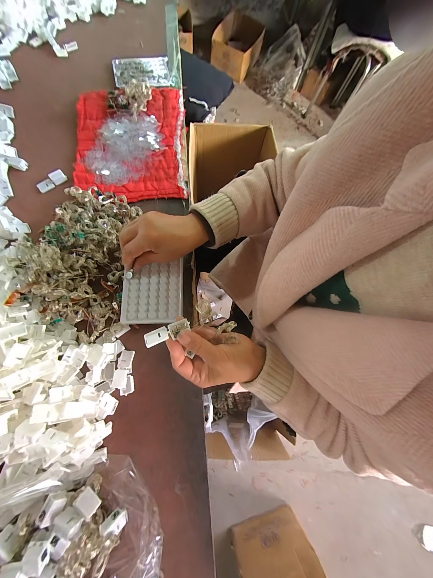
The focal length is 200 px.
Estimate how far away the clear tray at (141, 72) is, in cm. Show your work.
Endpoints: (113, 74), (169, 72)
True size ≈ 13.6 cm
Apparent size = √((169 − 113)² + (74 − 72)²) = 56 px
Depth = focal length × true size ÷ apparent size = 200 × 13.6 ÷ 56 = 48.6 cm
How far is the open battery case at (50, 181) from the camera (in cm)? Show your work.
Endpoints: (37, 188), (64, 174)
True size ≈ 6.0 cm
Apparent size = √((64 − 37)² + (188 − 174)²) = 30 px
Depth = focal length × true size ÷ apparent size = 200 × 6.0 ÷ 30 = 40.0 cm
